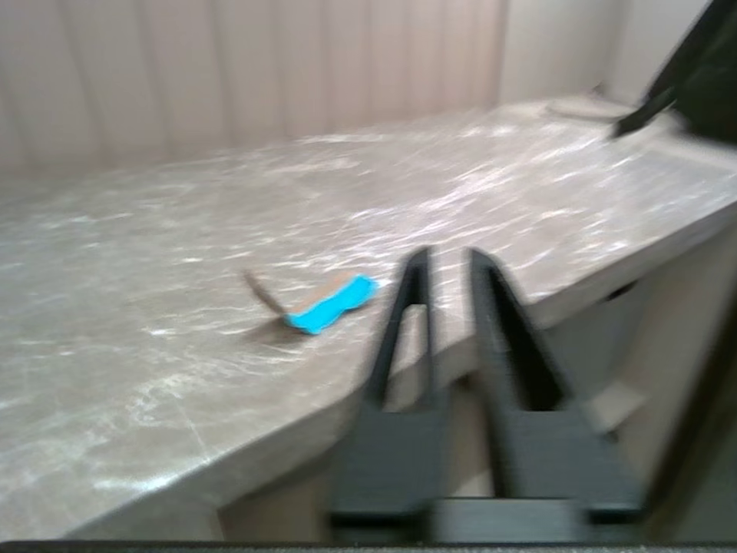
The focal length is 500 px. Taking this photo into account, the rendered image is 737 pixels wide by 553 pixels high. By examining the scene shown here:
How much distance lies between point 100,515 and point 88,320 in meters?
0.172

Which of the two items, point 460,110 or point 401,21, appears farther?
point 460,110

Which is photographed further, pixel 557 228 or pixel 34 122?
pixel 34 122

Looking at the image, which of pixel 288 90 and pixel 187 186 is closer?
pixel 187 186

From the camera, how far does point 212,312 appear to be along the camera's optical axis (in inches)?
14.65

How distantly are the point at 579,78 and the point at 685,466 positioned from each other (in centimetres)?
84.3

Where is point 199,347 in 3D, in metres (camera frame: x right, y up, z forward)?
(-0.110, -0.047, 0.336)

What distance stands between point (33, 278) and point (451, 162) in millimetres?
488

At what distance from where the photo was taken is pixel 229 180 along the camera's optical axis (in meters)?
0.618

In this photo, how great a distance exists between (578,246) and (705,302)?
1.329 ft

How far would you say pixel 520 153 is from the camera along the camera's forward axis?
716mm

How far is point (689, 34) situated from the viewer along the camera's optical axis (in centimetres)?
77.8

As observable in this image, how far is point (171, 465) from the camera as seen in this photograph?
254 millimetres

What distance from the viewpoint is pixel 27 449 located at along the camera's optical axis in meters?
0.265

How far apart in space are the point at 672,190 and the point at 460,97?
47.8 centimetres

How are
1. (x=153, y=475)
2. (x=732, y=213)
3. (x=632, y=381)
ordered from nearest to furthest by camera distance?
1. (x=153, y=475)
2. (x=732, y=213)
3. (x=632, y=381)

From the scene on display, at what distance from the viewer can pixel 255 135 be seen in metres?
0.752

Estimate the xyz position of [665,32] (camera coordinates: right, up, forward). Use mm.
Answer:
(647, 531, 1029)

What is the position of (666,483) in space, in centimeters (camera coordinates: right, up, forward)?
(57.2, -39.8, 89.6)

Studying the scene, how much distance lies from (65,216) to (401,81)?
56.1 cm

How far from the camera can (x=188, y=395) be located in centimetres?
29.8

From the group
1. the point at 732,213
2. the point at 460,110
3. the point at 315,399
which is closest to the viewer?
the point at 315,399

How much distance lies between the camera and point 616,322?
29.18 inches
